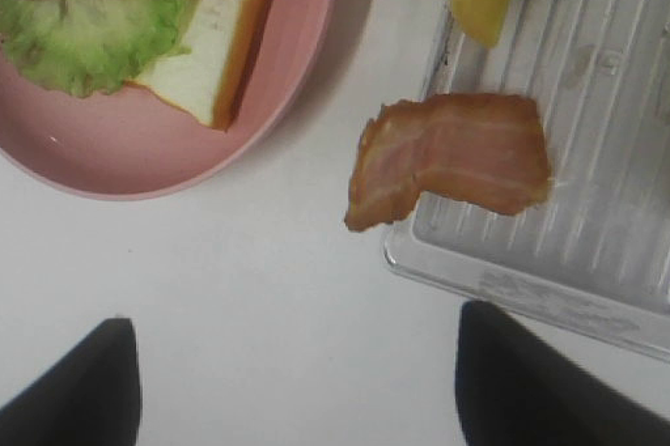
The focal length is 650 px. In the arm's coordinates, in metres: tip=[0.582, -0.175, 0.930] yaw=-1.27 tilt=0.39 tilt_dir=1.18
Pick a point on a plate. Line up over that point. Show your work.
Plate: pixel (115, 145)
Going straight down, the gripper lands at: (400, 211)
Offset right in the picture ≈ -0.141 m
Offset up in the picture ≈ 0.026 m
Picture right, in the arm's axes = (cos(yaw), sin(yaw)) = (cos(-1.27), sin(-1.27)) = (0.296, -0.955)
Picture up, in the arm's axes = (-sin(yaw), cos(yaw)) = (0.955, 0.296)
Move = offset right × picture right + offset up × picture up = -0.141 × (0.296, -0.955) + 0.026 × (0.955, 0.296) = (-0.017, 0.142) m
New position = tip + move = (0.582, -0.175) + (-0.017, 0.142) = (0.565, -0.033) m
Length of the move = √((-0.017)² + 0.142²) = 0.143 m
Lined up already (within 0.02 m)? 0.143 ≥ 0.02, so no
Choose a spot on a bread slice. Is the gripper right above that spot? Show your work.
Bread slice: pixel (199, 79)
Going straight down, the gripper lands at: (400, 211)
Offset right in the picture ≈ -0.089 m
Offset up in the picture ≈ 0.058 m
Picture right, in the arm's axes = (cos(yaw), sin(yaw)) = (cos(-1.27), sin(-1.27)) = (0.296, -0.955)
Picture up, in the arm's axes = (-sin(yaw), cos(yaw)) = (0.955, 0.296)
Move = offset right × picture right + offset up × picture up = -0.089 × (0.296, -0.955) + 0.058 × (0.955, 0.296) = (0.029, 0.102) m
New position = tip + move = (0.582, -0.175) + (0.029, 0.102) = (0.611, -0.073) m
Length of the move = √(0.029² + 0.102²) = 0.106 m
Lined up (within 0.02 m)? 0.106 ≥ 0.02, so no
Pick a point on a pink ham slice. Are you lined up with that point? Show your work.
Pink ham slice: pixel (470, 148)
Going straight down, the gripper lands at: (400, 211)
Offset right in the picture ≈ 0.029 m
Offset up in the picture ≈ 0.030 m
Picture right, in the arm's axes = (cos(yaw), sin(yaw)) = (cos(-1.27), sin(-1.27)) = (0.296, -0.955)
Picture up, in the arm's axes = (-sin(yaw), cos(yaw)) = (0.955, 0.296)
Move = offset right × picture right + offset up × picture up = 0.029 × (0.296, -0.955) + 0.030 × (0.955, 0.296) = (0.037, -0.019) m
New position = tip + move = (0.582, -0.175) + (0.037, -0.019) = (0.619, -0.194) m
Length of the move = √(0.037² + (-0.019)²) = 0.042 m
Lined up (within 0.02 m)? 0.042 ≥ 0.02, so no
